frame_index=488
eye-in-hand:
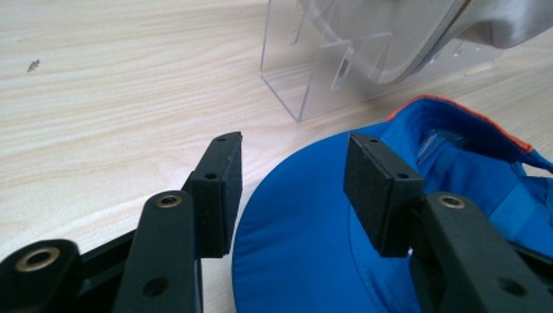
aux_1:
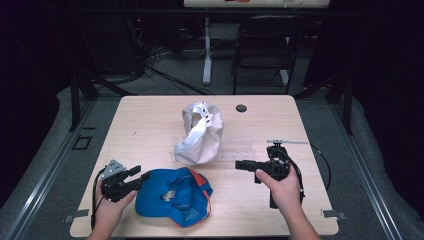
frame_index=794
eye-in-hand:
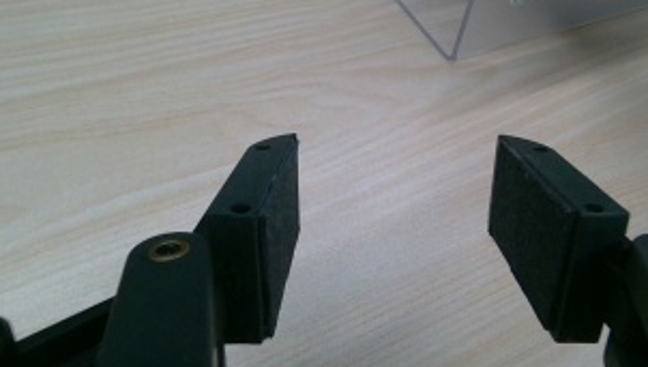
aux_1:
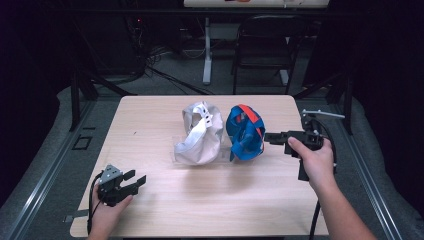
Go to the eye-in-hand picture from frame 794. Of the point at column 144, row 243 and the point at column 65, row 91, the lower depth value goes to the point at column 144, row 243.
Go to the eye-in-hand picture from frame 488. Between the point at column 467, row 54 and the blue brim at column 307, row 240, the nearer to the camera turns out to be the blue brim at column 307, row 240.
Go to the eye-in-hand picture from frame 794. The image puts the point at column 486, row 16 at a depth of 20.4 cm.
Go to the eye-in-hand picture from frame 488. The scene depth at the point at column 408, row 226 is 7.7 cm.
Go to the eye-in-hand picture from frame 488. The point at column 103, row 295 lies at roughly 6.5 cm from the camera.
